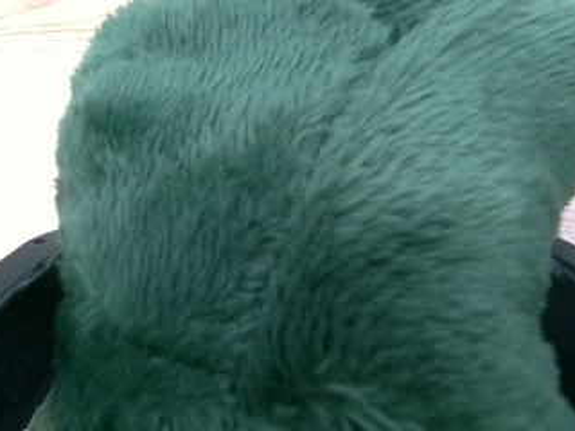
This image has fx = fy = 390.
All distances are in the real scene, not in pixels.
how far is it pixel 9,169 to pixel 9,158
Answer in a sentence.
The direct distance between pixel 9,169 and pixel 9,158 works out to 0.4 cm.
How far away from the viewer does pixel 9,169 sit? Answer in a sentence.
The z-distance from the camera to pixel 9,169 is 12.3 cm.
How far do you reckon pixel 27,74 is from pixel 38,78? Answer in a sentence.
Measured in 3D, the distance from pixel 27,74 to pixel 38,78 is 0.5 cm.
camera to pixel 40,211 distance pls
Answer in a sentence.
From where the picture was taken, pixel 40,211 is about 12.0 cm away.
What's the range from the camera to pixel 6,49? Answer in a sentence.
Along the camera's viewing axis, pixel 6,49 is 13.6 cm out.
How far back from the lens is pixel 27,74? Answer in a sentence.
The depth at pixel 27,74 is 13.3 cm.
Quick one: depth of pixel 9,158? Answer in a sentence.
Pixel 9,158 lies at roughly 12.5 cm from the camera.
